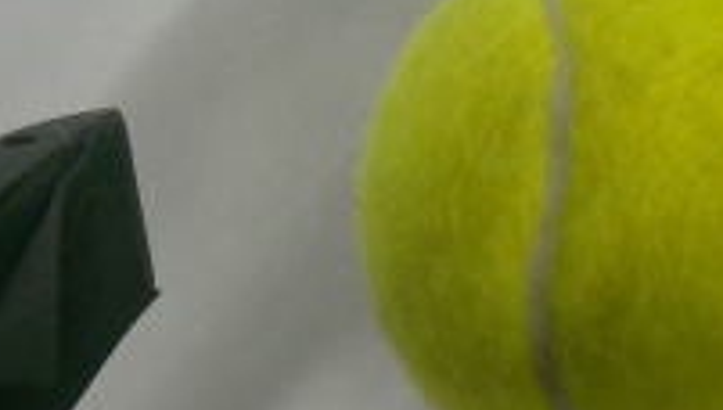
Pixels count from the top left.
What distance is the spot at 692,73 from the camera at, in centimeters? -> 6.2 cm
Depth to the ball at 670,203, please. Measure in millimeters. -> 62 mm
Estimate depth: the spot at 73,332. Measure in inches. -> 3.2 in
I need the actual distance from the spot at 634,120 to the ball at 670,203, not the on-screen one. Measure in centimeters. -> 0.8 cm
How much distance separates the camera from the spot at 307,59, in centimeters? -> 15.8 cm
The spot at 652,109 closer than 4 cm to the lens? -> No
